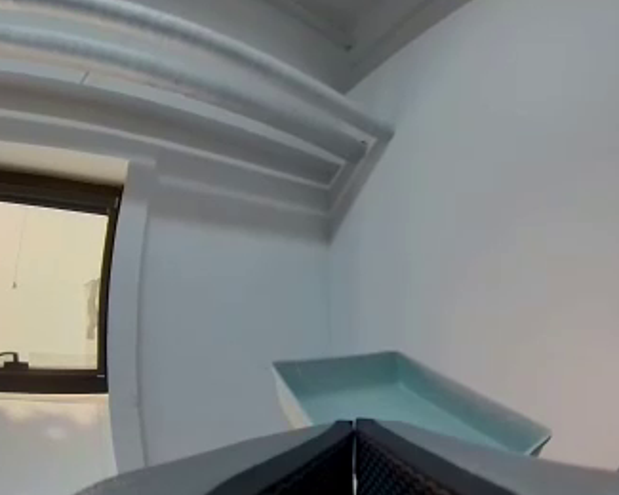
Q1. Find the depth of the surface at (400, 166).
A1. Roughly 125.1 centimeters from the viewpoint.

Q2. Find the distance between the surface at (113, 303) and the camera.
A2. It's about 99.4 centimeters away.

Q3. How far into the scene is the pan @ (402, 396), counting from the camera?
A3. Close to 26.2 centimeters.

